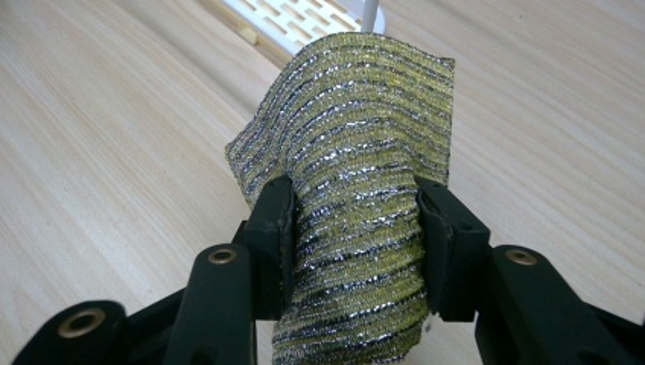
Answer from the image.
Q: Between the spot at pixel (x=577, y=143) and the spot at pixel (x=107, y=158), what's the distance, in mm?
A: 303 millimetres
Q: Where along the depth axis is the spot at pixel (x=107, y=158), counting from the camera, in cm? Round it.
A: 21 centimetres
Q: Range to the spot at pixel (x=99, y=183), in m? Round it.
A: 0.20 metres
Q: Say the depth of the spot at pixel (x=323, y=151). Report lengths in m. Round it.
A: 0.09 metres
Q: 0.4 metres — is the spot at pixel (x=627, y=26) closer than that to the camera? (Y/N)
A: Y
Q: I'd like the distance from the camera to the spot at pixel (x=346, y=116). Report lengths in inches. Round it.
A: 4 inches
